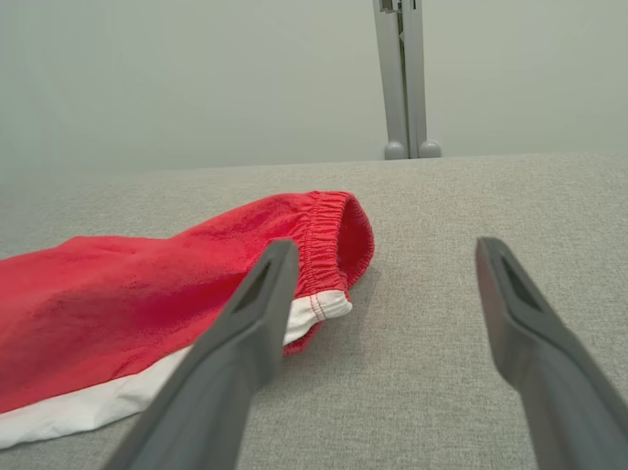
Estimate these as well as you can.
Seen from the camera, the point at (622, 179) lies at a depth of 14.9 in.
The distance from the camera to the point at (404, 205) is 15.6 in.
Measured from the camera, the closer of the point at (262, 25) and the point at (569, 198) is the point at (569, 198).
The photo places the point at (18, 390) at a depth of 11.4 in.
